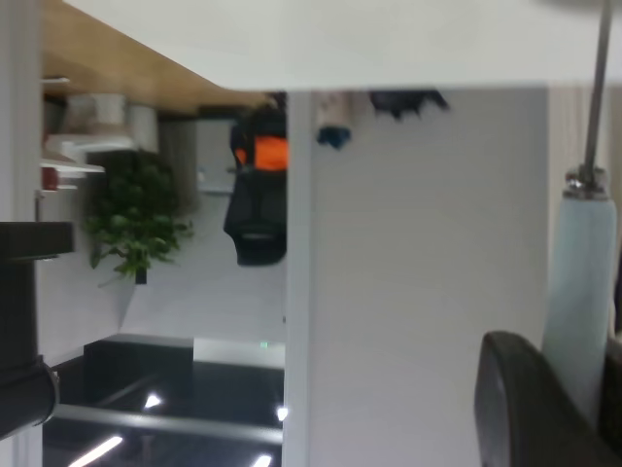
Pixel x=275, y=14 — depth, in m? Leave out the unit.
0.42

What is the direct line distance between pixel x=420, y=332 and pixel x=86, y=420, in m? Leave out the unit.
4.40

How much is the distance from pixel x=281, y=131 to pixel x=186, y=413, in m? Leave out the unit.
2.95

